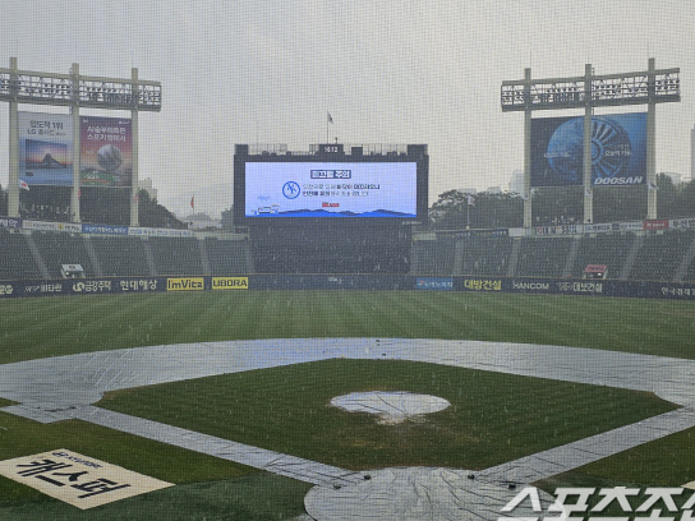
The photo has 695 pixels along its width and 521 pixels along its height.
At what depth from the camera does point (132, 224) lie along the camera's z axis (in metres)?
65.3

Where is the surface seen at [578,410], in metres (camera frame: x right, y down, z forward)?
(5.00, 3.26, 15.71)

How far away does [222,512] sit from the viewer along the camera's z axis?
387 inches

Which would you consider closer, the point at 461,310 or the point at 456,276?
the point at 461,310

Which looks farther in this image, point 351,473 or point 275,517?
point 351,473

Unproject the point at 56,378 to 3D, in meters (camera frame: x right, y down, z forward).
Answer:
(-7.90, 3.21, 19.05)

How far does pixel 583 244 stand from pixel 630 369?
42640 millimetres

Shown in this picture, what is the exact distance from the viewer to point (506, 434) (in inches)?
539

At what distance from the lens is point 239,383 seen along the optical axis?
18.5 m

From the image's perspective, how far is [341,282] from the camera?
199 ft

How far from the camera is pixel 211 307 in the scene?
138ft

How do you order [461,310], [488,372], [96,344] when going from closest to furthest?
[488,372]
[96,344]
[461,310]

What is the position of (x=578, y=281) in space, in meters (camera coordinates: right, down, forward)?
(16.61, 1.50, 51.84)

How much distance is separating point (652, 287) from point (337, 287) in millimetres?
24705

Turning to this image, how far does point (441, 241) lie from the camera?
2801 inches

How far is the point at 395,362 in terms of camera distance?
2216 centimetres

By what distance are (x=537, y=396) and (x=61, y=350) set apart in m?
16.0

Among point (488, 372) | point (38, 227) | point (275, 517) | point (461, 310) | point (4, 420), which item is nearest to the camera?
point (275, 517)

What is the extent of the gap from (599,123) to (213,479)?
56088 mm

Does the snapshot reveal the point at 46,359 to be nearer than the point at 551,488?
No

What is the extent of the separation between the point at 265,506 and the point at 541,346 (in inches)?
691

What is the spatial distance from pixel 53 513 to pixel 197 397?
717 cm

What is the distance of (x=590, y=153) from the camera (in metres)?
60.6
